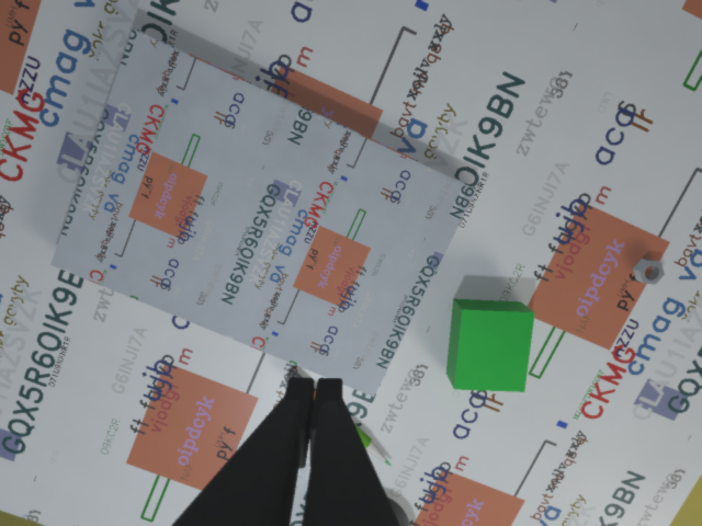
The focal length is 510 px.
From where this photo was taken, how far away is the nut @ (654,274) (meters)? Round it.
0.36 m
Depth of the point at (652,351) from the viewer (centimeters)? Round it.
38 cm
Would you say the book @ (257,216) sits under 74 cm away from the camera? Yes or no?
Yes
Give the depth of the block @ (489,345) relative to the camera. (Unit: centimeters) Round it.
35 cm
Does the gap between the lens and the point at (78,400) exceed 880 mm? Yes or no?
No
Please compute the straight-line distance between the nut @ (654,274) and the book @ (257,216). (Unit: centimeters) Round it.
28 cm
